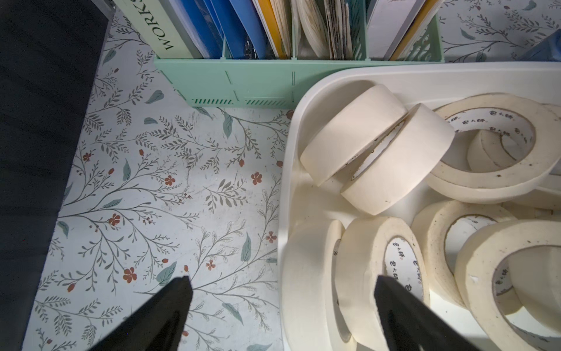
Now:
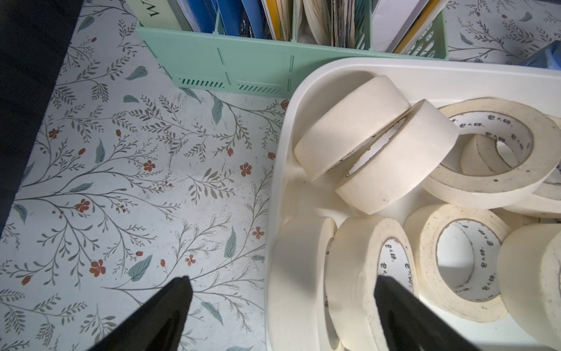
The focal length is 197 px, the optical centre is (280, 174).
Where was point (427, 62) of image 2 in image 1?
[424, 66]
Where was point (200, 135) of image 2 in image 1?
[213, 149]
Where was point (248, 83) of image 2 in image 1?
[254, 98]
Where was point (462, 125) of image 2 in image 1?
[465, 122]
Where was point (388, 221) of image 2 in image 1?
[393, 221]
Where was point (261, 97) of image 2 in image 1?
[267, 109]
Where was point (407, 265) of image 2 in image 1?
[415, 262]
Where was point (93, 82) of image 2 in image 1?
[118, 108]
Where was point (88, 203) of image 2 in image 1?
[118, 217]
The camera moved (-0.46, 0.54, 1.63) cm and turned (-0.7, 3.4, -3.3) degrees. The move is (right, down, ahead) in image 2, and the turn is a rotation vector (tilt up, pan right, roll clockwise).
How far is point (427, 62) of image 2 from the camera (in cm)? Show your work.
Match in image 1: (424, 66)
Lens distortion: small, but non-square pixels can throw off triangulation
Estimated depth ≈ 19.4 cm
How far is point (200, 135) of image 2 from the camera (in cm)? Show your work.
Match in image 1: (213, 149)
Lens distortion: small
Corrected for the turn = (213, 149) rotated by (0.7, -3.4, 3.3) degrees = (201, 142)
Parallax in y = 142 − 135 = 7 px, too small to triangulate
Estimated depth ≈ 27.0 cm
